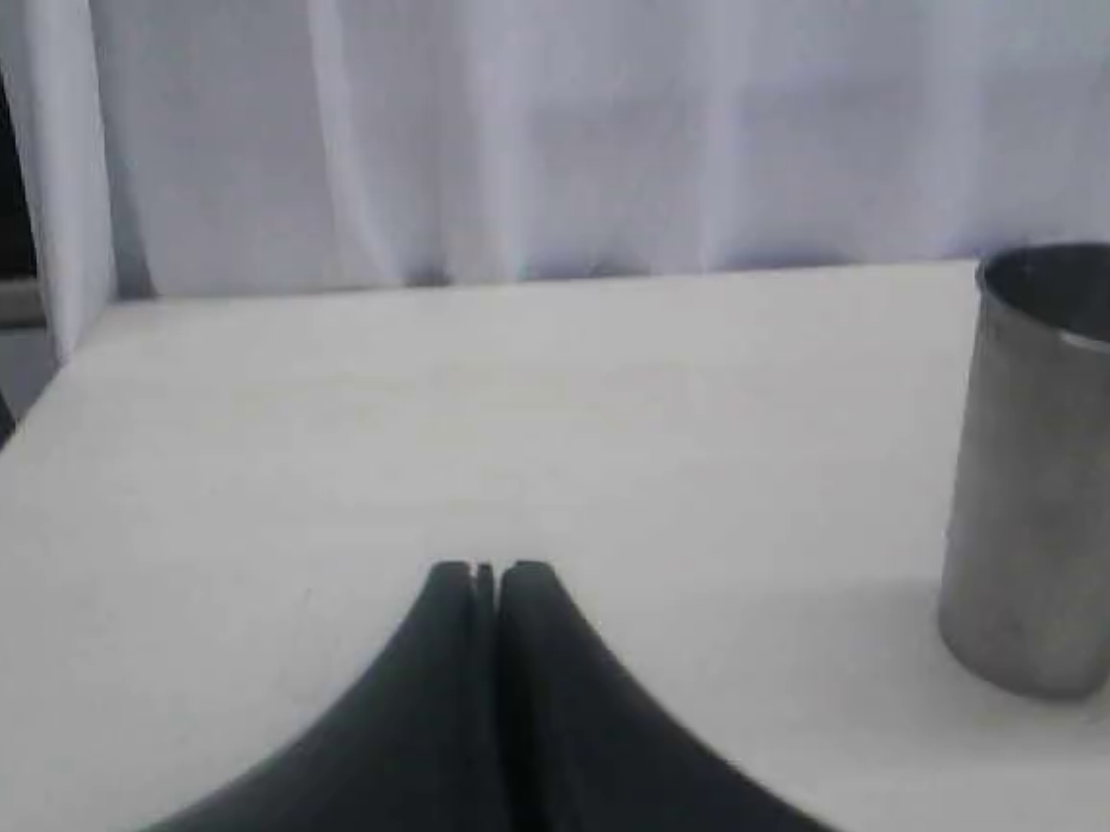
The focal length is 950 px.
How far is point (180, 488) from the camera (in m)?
0.482
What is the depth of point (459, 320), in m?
0.632
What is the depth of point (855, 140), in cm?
64.6
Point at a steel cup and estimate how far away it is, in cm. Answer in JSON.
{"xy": [1041, 484], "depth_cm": 30.8}
